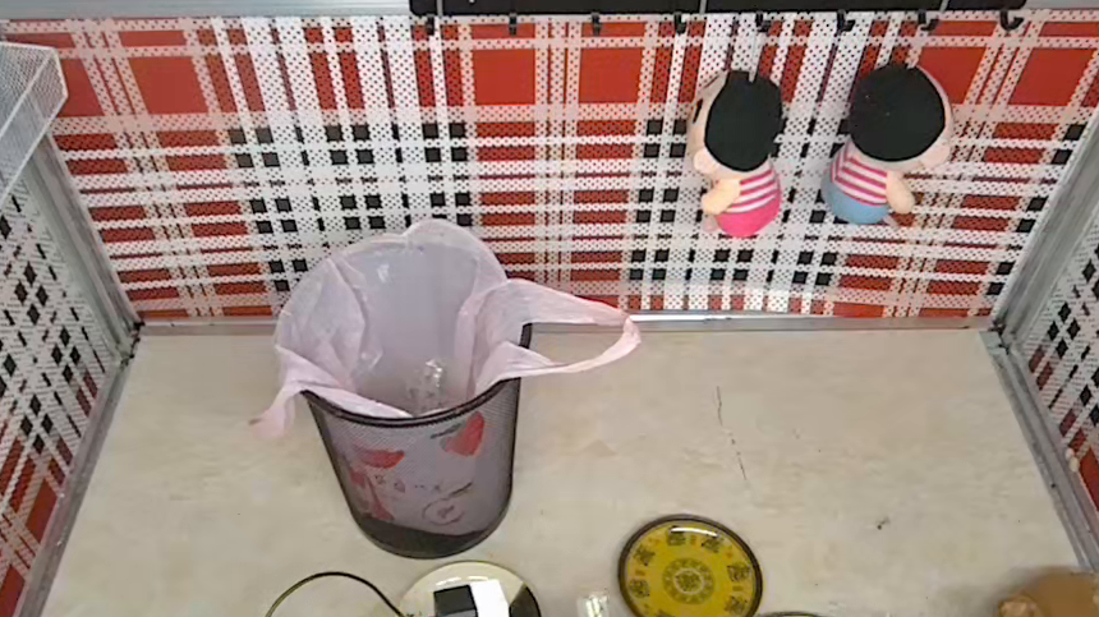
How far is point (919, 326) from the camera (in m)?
1.262
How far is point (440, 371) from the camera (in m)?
1.044
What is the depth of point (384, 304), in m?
0.952
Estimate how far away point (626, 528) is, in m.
1.035
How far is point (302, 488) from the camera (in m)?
1.075
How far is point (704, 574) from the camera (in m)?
0.993
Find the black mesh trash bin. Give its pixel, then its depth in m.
(421, 484), 0.891 m
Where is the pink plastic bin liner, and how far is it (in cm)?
(426, 318), 96.4 cm
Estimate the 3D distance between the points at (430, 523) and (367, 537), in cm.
10.5
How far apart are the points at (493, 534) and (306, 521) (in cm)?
21.6
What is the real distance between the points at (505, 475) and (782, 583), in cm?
32.1
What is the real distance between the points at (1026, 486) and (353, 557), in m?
0.768
